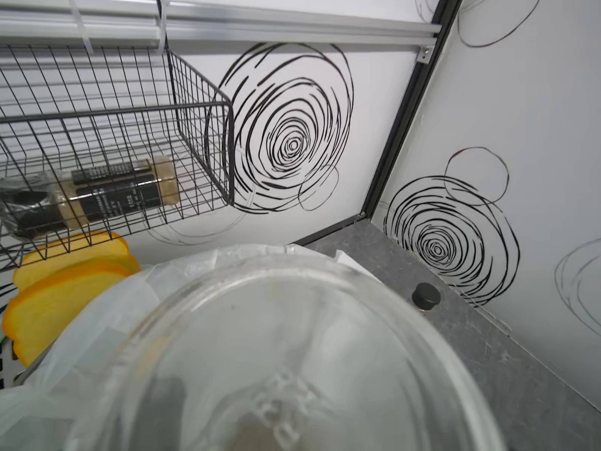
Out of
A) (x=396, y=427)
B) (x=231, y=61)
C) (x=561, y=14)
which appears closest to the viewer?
(x=396, y=427)

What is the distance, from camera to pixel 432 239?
0.676 metres

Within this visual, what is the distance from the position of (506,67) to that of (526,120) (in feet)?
0.312

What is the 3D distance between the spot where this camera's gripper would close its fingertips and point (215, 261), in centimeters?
13.2

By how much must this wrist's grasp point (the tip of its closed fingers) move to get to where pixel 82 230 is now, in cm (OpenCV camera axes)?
(-15.4, -4.8, 7.8)

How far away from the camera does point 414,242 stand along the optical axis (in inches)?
28.31

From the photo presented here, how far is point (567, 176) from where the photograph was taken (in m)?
0.455

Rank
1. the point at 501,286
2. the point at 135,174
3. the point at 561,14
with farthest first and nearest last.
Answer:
the point at 501,286, the point at 561,14, the point at 135,174

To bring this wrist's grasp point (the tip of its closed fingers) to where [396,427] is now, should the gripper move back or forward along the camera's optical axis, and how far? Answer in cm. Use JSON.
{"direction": "back", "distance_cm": 2.8}

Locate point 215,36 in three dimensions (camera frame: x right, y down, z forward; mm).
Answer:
(-96, -198, 278)

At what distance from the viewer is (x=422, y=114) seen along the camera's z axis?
609 millimetres

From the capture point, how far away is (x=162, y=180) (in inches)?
7.52

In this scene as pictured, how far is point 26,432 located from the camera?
11.5 centimetres

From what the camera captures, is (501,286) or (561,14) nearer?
(561,14)

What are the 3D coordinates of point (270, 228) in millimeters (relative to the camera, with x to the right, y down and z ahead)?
(-72, 8, 582)

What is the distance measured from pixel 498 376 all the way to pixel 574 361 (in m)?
0.172

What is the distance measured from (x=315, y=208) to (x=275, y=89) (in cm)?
30.2

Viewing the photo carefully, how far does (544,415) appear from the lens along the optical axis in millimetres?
442

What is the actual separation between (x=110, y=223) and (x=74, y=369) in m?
0.100

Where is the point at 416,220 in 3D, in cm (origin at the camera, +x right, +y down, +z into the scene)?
(30.5, -1.2, 69.5)

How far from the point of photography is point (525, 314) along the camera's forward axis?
55.9 centimetres

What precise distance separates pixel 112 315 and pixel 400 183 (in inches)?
27.14

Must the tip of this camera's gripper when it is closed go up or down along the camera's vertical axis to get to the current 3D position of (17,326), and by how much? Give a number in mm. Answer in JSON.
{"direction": "down", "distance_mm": 29}

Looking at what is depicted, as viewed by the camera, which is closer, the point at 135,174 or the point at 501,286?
the point at 135,174

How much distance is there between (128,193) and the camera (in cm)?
17.9

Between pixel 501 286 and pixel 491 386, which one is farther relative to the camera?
pixel 501 286

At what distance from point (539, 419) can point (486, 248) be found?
291 mm
